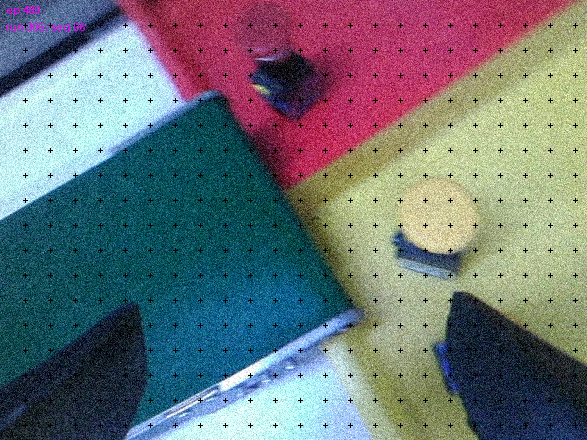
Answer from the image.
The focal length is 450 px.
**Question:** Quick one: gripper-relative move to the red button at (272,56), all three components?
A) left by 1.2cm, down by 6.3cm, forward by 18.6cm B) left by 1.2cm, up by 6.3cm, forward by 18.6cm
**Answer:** B)

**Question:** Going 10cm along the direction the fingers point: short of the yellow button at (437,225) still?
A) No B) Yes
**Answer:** A)

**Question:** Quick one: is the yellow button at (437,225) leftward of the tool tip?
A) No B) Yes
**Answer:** A)

